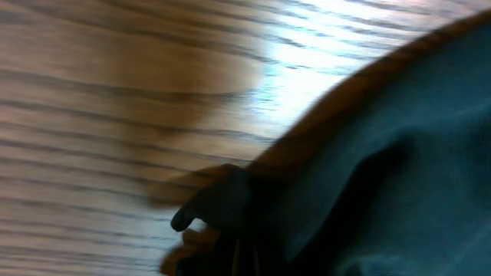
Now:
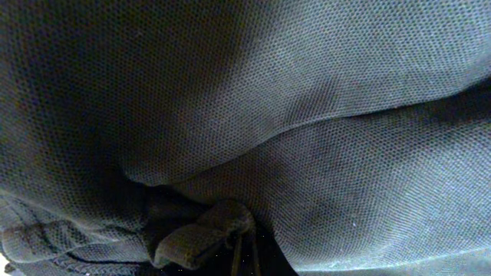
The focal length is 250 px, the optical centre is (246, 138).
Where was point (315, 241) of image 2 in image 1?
out of view
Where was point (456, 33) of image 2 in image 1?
out of view
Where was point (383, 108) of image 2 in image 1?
out of view
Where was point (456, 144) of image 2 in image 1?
out of view
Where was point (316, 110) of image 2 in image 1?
out of view
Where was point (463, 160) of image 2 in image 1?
out of view
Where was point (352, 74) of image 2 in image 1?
out of view
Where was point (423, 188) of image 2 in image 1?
out of view
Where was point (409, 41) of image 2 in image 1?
out of view
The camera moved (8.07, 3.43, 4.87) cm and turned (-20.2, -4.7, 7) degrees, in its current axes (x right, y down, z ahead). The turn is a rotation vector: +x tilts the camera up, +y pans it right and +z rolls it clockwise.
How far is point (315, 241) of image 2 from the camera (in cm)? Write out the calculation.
Same point in image 1: out of view, so can't triangulate
Depth ≈ 9.0 cm
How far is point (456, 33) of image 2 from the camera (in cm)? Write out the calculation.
Same point in image 1: out of view, so can't triangulate
Depth ≈ 6.7 cm
